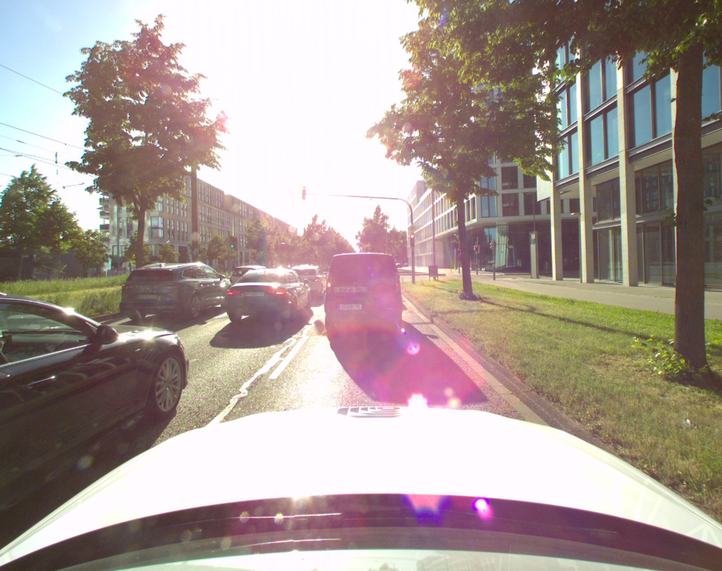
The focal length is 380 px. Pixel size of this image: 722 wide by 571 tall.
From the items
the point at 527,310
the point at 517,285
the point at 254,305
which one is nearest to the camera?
the point at 254,305

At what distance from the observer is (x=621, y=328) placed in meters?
7.78

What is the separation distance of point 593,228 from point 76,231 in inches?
1308

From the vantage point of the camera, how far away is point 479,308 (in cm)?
1126

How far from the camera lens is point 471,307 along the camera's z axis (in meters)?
11.2

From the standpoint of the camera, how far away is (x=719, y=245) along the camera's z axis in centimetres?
1777

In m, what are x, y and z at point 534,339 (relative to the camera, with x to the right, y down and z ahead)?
(3.10, 0.94, 6.88)

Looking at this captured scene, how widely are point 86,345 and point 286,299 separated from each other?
7.11 meters

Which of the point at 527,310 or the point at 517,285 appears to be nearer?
the point at 527,310

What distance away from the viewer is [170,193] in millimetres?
16068

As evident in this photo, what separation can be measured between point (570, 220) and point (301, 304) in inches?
1982

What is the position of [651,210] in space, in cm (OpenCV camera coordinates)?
(1919, -489, 2486)

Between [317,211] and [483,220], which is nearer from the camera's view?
[483,220]

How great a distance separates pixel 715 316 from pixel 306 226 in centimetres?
6407

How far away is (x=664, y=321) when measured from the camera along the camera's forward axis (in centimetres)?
908

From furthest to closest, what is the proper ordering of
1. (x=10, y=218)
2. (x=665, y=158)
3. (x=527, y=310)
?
(x=10, y=218) → (x=665, y=158) → (x=527, y=310)

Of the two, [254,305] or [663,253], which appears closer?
[254,305]

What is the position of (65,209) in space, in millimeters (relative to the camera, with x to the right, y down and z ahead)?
(-18767, -4777, 24262)

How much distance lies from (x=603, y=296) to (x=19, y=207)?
44212 mm

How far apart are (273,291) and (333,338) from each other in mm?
2634

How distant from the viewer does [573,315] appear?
9.65 m

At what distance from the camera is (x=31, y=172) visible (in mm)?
34898

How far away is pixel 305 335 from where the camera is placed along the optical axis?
825 cm
